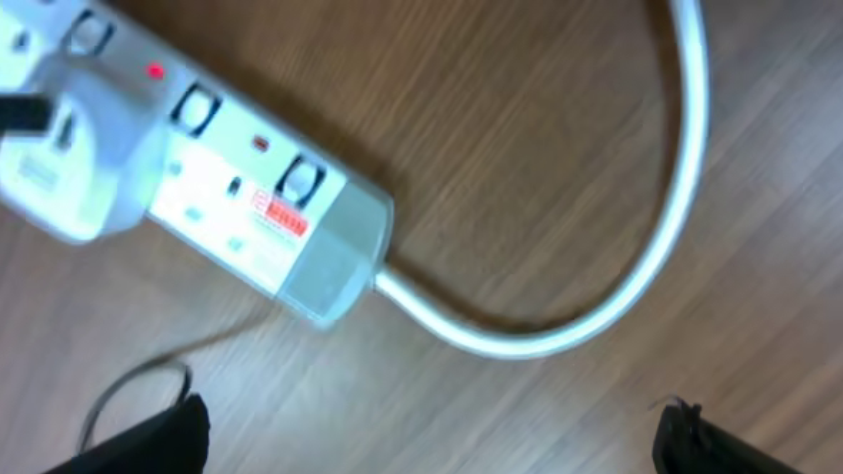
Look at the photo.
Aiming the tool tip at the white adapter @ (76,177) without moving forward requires 136 millimetres to the left and 26 millimetres up.
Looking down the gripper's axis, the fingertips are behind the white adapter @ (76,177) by 98 millimetres.
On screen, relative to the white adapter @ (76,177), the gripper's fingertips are lower.
